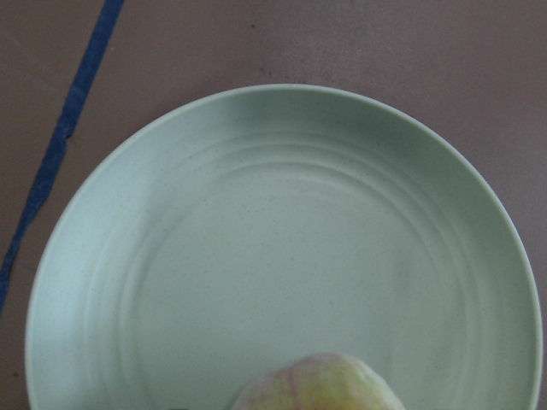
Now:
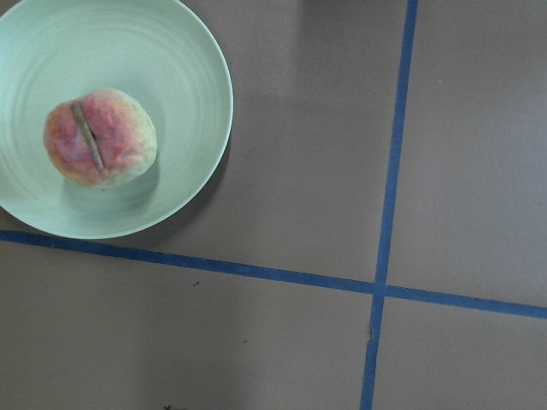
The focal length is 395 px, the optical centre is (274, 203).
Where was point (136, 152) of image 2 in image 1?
out of view
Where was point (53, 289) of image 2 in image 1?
out of view
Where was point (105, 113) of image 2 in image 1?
out of view
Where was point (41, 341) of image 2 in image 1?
out of view
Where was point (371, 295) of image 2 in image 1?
out of view
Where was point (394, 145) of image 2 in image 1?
out of view
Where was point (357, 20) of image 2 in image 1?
out of view
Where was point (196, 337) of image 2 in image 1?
out of view
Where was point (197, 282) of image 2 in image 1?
out of view
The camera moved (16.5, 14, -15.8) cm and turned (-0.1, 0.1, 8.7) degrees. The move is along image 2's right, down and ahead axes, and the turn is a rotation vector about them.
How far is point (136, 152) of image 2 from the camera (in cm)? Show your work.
Same point in image 1: out of view, so can't triangulate
Estimated depth ≈ 29.6 cm
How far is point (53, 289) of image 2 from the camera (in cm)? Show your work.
Same point in image 1: out of view, so can't triangulate
Estimated depth ≈ 34.3 cm
